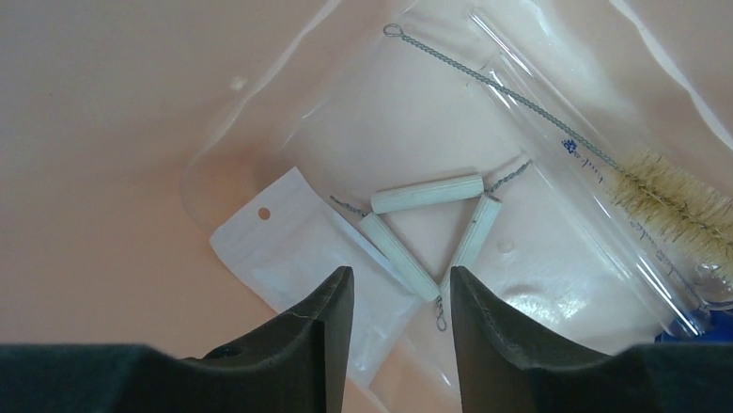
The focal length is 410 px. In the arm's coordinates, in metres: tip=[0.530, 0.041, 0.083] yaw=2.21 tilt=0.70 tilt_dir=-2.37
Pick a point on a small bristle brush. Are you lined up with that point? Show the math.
Small bristle brush: at (723, 237)
Where the gripper would land if lowered straight down: (416, 238)
Gap right in the picture ≈ 0.129 m
Gap up in the picture ≈ 0.010 m
Picture right, in the arm's axes = (cos(yaw), sin(yaw)) = (cos(2.21), sin(2.21)) = (-0.597, 0.803)
Picture up, in the arm's axes = (-sin(yaw), cos(yaw)) = (-0.803, -0.597)
Move = gap right × picture right + gap up × picture up = 0.129 × (-0.597, 0.803) + 0.010 × (-0.803, -0.597) = (-0.085, 0.098) m
Target = tip + move = (0.530, 0.041) + (-0.085, 0.098) = (0.445, 0.139) m
Length of the move = √((-0.085)² + 0.098²) = 0.130 m
Lined up (within 0.02 m)? 0.130 ≥ 0.02, so no
